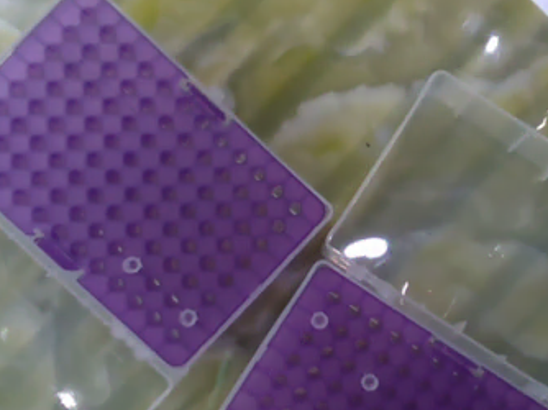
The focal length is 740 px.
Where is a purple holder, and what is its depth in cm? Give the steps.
Position in the image: (125, 173)
Endpoints: (3, 60), (256, 295)
Size in pixels = sqrt((256 - 3)^2 + (295 - 60)^2) = 345 px
Real size: about 12.1 cm
Depth = focal length * real size / size in pixels = 740 * 12.1 / 345 = 26.0 cm
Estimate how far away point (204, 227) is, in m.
0.265
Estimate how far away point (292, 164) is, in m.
0.309
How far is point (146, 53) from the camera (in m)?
0.264
